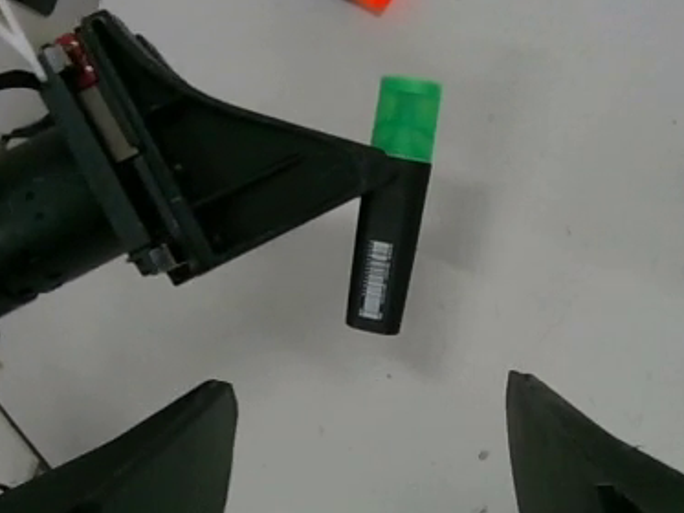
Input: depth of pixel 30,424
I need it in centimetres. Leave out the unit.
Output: 62.5
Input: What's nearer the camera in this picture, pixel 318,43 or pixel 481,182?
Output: pixel 481,182
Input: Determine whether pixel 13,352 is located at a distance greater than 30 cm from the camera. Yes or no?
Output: Yes.
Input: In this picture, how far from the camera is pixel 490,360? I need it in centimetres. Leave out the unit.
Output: 35.3
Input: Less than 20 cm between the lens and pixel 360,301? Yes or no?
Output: No.
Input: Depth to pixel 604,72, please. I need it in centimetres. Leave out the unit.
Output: 34.3
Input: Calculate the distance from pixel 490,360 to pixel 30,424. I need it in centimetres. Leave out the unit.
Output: 44.3
